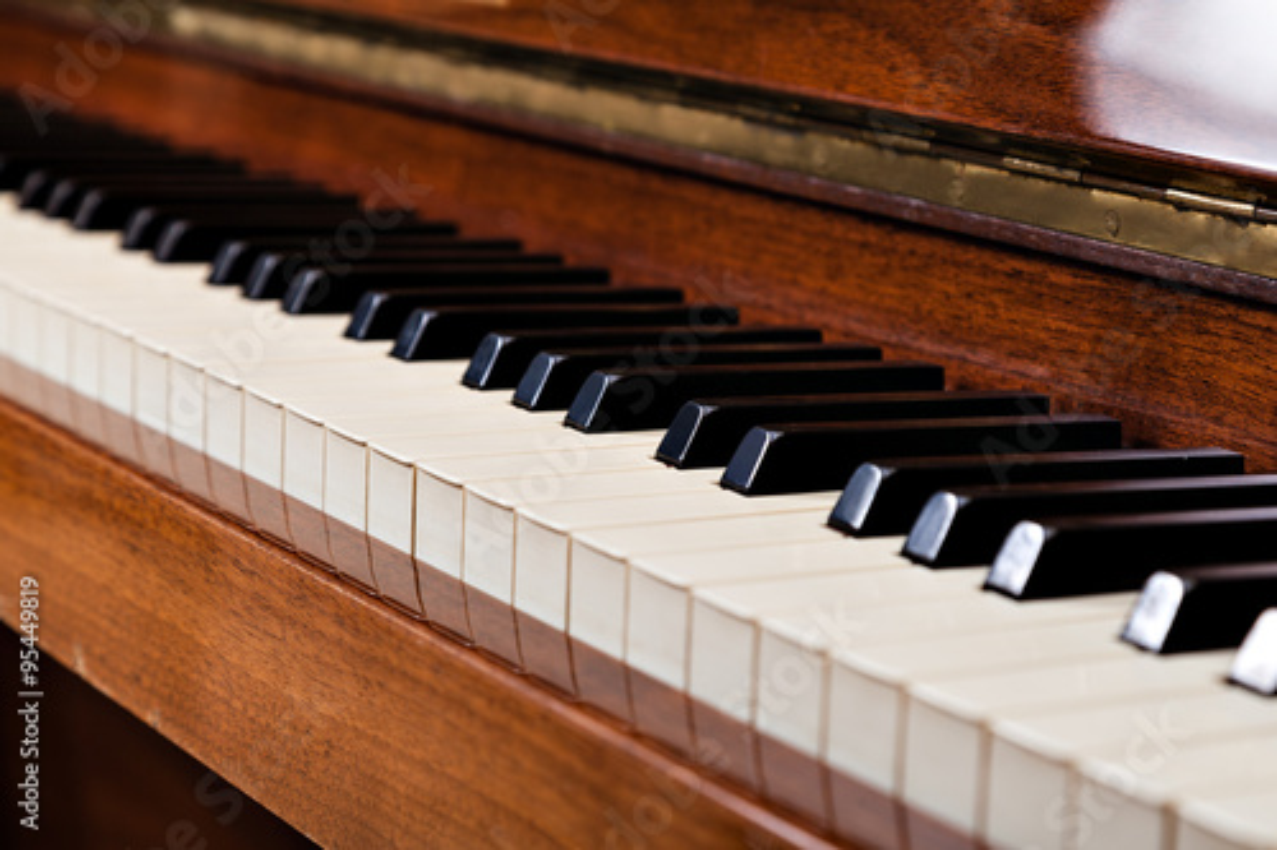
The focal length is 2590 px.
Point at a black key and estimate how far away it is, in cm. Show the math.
Pixel: (928, 476)
Edges: (836, 506), (1239, 455)
Size in pixels = sqrt((1239 - 836)^2 + (506 - 455)^2) = 406 px
Physical size: about 7.5 cm
Depth = focal length * physical size / size in pixels = 2590 * 7.5 / 406 = 47.8 cm
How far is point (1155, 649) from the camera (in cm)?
42.0
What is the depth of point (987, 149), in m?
0.571
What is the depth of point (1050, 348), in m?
0.565
